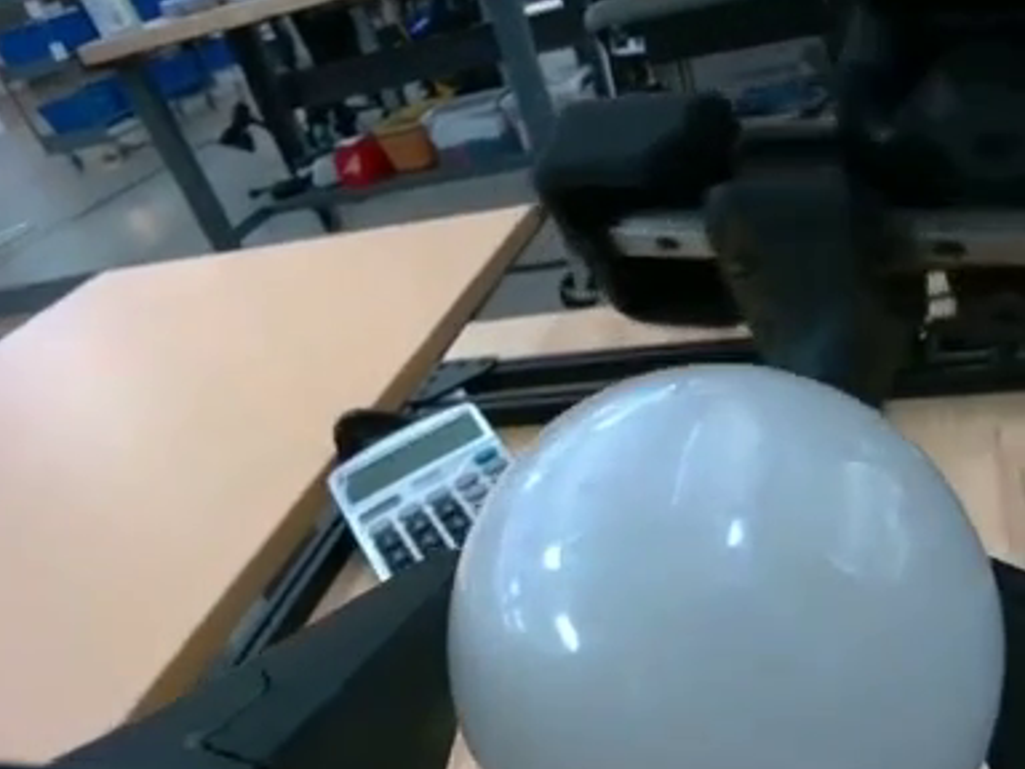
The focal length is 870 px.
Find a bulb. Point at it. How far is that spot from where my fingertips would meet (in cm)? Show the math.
Where the fingertips would meet: pixel (712, 588), depth ≈ 11.0 cm
Bulb: pixel (727, 634), depth ≈ 7.5 cm
Forward = object depth − fingertip depth = 7.5 − 11.0 = -3.5 cm
Right of the fingertips ≈ -0.2 cm
Down from the fingertips ≈ -0.2 cm
Distance = √(forward² + right² + down²) = √((-3.5)² + (-0.2)² + (-0.2)²) = 3.5 cm
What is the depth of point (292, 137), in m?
3.12
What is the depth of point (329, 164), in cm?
300.4
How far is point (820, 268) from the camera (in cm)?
15.3
